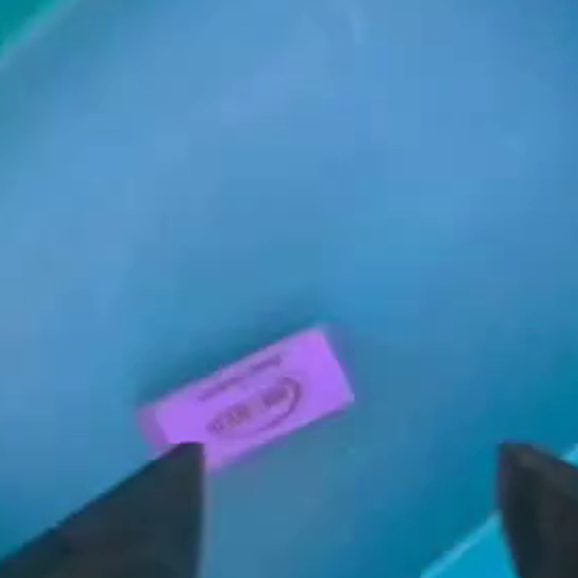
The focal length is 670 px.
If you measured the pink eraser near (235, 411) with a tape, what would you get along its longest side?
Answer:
49 mm
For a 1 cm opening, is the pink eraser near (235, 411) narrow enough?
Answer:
no
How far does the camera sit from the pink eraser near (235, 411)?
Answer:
160 mm
